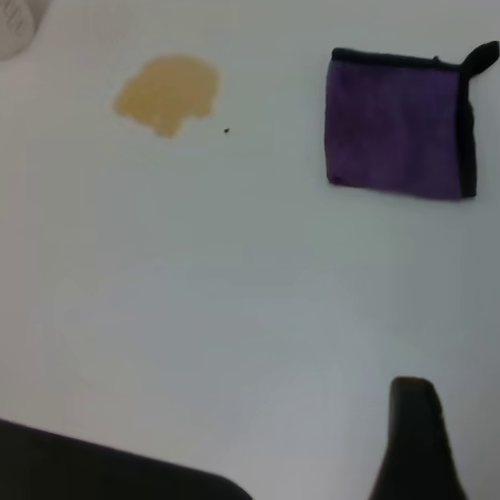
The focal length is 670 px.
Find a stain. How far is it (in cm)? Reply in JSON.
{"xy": [174, 86], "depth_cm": 54.0}
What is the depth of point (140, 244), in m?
0.49
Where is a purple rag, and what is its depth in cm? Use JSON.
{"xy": [399, 136], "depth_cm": 50.2}
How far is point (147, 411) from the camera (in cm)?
45.0
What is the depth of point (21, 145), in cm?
52.8
